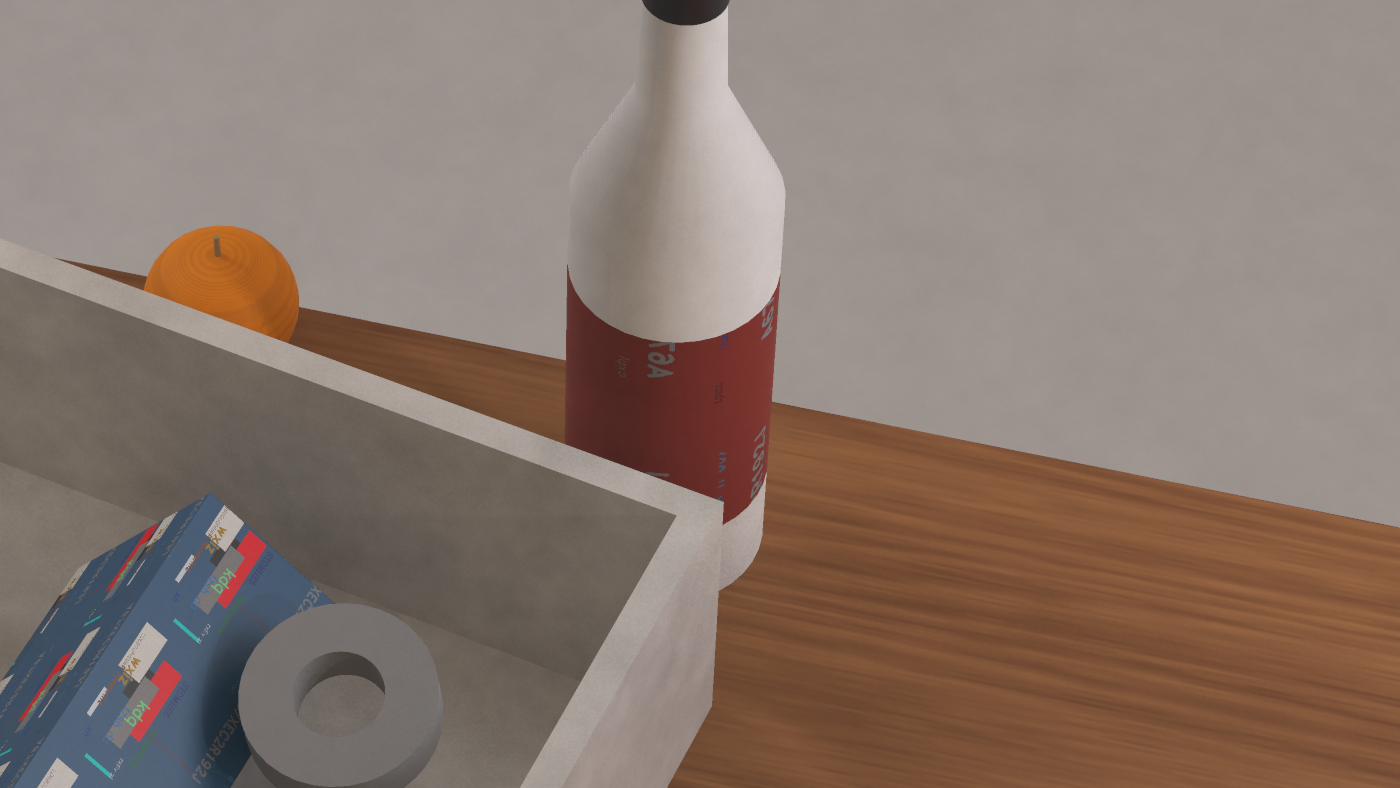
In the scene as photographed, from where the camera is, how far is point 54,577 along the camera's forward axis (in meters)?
1.703

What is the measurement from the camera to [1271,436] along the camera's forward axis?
9.814ft

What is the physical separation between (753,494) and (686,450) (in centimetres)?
5.6

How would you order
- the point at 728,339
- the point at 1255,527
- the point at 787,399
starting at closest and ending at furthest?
the point at 728,339 < the point at 1255,527 < the point at 787,399

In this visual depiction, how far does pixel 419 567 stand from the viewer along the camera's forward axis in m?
1.670

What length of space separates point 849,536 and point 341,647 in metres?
0.253

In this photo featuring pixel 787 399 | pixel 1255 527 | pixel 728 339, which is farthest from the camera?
pixel 787 399

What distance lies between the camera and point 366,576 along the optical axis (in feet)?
5.542

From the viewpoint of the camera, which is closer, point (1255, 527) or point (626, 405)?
point (626, 405)

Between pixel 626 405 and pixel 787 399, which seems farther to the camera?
pixel 787 399

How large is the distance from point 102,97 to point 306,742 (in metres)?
1.672

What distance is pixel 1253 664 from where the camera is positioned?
66.86 inches

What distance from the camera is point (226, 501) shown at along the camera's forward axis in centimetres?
169.2

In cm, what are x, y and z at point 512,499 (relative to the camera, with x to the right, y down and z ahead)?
(-6.7, 3.8, 161.6)

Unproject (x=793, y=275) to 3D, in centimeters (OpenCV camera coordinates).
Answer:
(6.3, -8.0, 306.9)

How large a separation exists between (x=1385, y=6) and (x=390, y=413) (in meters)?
1.774

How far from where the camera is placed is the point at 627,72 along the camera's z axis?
10.456 ft

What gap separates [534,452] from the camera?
62.91 inches

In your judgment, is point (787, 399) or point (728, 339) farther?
point (787, 399)

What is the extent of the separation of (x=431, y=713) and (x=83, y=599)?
0.152 metres

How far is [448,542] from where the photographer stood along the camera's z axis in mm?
1651

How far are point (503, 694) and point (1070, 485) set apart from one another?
0.241 meters

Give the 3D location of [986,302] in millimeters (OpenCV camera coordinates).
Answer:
(193, -62, 3059)
